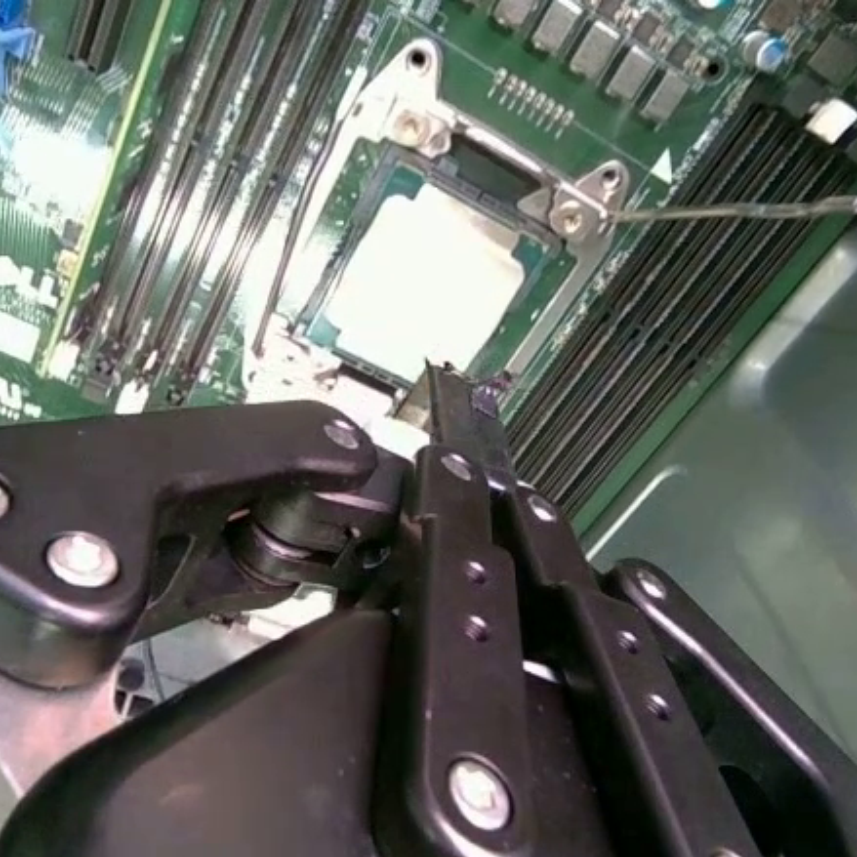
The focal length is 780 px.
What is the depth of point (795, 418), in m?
0.20
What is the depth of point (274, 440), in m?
0.10
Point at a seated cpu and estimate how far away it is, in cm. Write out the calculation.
Location: (430, 284)
Edges: (380, 366), (471, 211)
Size in pixels = sqrt((471 - 380)^2 + (366 - 211)^2) = 180 px
True size ≈ 4.8 cm
Distance from the camera = focal length * true size / size in pixels = 780 * 4.8 / 180 = 20.8 cm
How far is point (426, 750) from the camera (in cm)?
6.4
